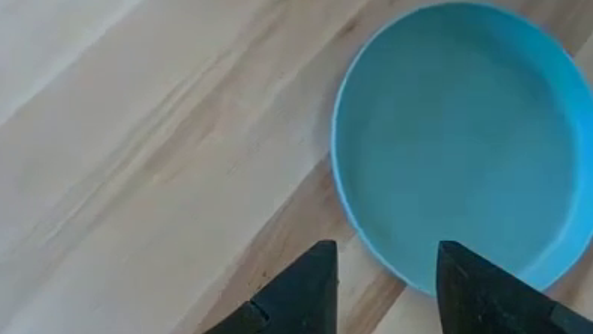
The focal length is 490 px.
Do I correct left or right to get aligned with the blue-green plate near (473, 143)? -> right
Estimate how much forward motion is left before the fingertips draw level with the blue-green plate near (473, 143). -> ~8.3 inches
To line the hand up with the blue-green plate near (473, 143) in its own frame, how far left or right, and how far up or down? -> 2.7 inches right; 1.2 inches down
